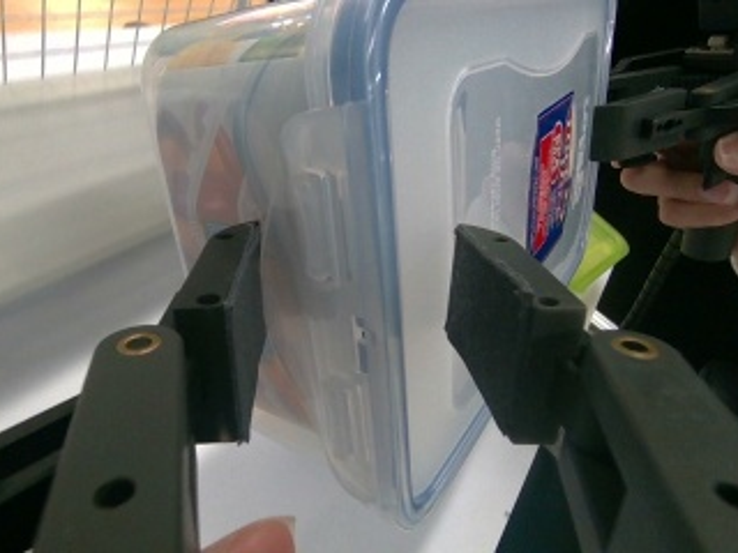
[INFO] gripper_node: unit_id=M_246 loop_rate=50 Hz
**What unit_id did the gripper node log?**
M_246

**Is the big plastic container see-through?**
Yes, its sides are see-through.

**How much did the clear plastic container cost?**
Can't tell from the photo.

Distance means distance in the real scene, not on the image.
**Give an estimate of the distance between the point at (324, 183) and the point at (254, 464).**
19.5 cm

**How far does the camera sit from the box at pixel (413, 173)?**
11.1 cm

**The point at (344, 461) or the point at (254, 464): which one is farther away from the camera?**
the point at (254, 464)

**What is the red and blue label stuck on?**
It's on the lid of the clear plastic container.

**closer one? the point at (324, 183) / the point at (610, 480)**
the point at (610, 480)

